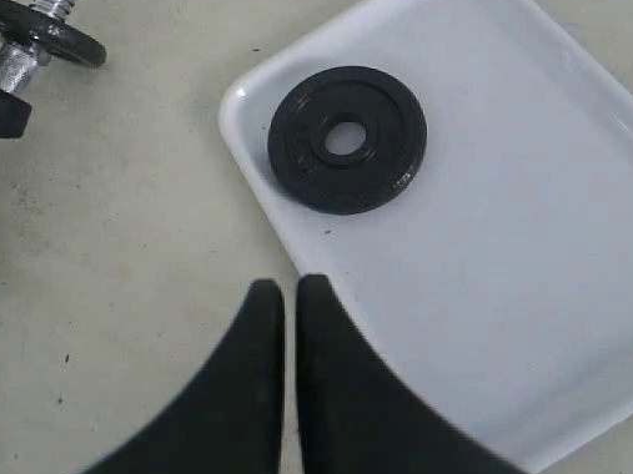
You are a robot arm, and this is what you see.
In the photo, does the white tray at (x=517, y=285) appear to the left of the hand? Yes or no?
no

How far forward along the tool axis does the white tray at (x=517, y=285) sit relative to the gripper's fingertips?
roughly 0.164 meters

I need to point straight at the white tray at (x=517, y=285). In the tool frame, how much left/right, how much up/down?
right 0.118 meters; down 0.096 meters

